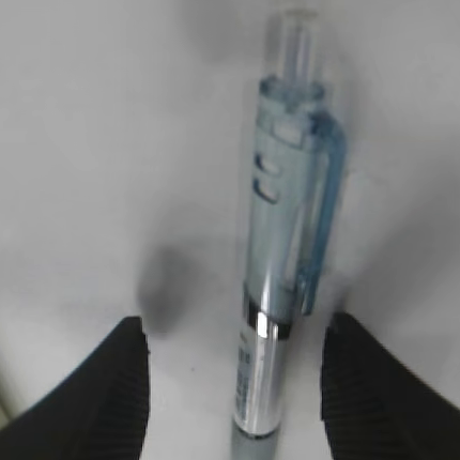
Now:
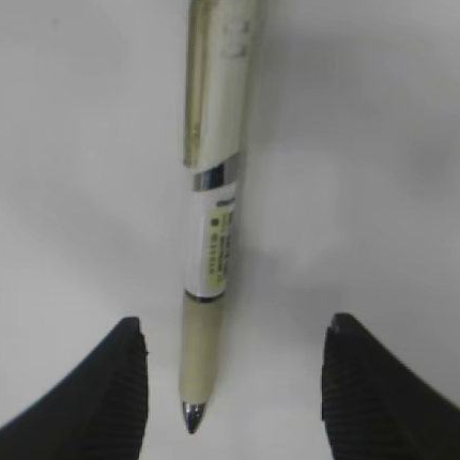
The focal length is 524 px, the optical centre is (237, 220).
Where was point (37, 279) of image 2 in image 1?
out of view
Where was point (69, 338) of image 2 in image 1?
out of view
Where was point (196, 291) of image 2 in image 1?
out of view
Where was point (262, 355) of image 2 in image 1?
hidden
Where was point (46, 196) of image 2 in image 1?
out of view
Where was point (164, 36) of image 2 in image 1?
out of view
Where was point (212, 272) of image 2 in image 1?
out of view
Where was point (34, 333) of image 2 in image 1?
out of view
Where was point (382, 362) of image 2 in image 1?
on the gripper
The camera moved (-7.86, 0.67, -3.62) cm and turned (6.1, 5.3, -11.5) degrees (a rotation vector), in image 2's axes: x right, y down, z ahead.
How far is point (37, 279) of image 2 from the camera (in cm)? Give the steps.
In image 1: out of view, so can't triangulate
Depth ≈ 16.1 cm
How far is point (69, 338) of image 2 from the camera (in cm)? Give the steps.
In image 1: out of view, so can't triangulate
Depth ≈ 17.0 cm
